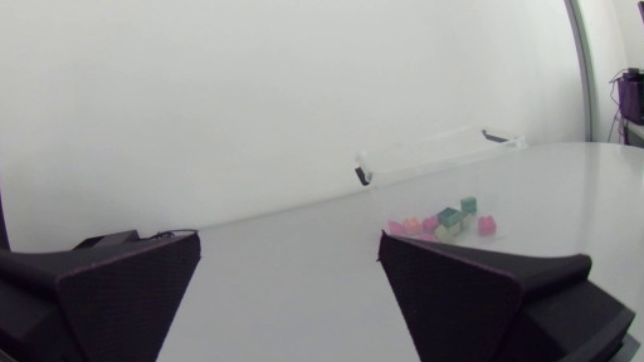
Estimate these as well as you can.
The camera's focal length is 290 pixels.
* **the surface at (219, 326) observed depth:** 384 millimeters
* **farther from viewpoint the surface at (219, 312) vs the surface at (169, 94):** the surface at (169, 94)
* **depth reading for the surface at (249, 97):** 736 millimeters
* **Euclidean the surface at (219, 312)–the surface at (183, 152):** 501 millimeters
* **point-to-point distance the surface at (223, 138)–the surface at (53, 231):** 819 millimeters
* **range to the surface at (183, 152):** 744 millimeters
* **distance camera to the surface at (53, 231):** 721 millimeters
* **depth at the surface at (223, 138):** 754 millimeters
